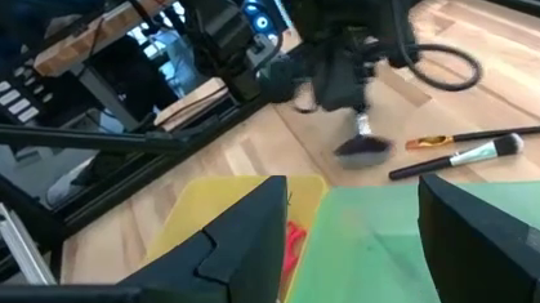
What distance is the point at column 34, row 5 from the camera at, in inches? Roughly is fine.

64

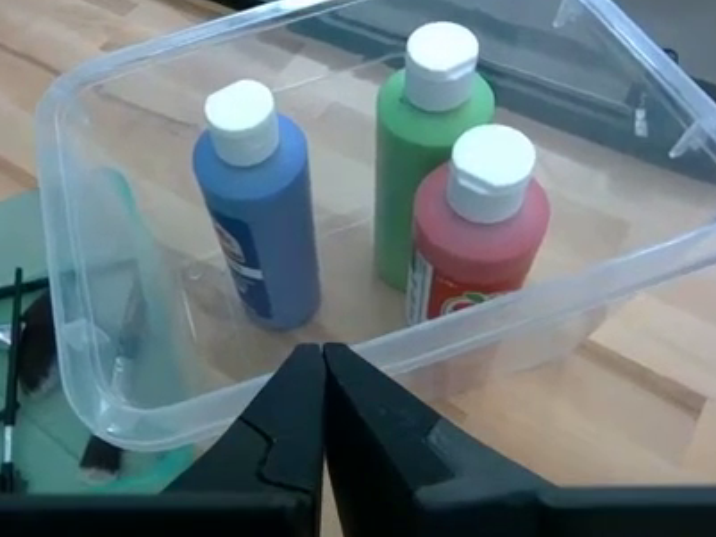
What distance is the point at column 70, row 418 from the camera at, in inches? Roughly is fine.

13

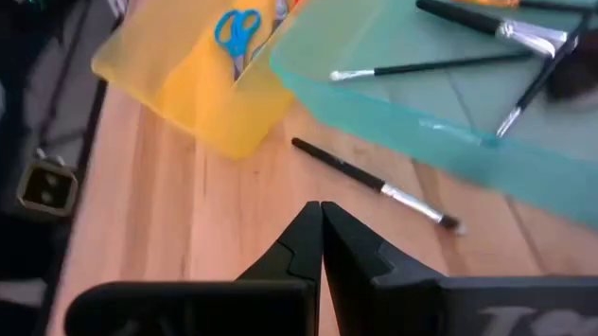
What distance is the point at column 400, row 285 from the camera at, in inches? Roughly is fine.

2

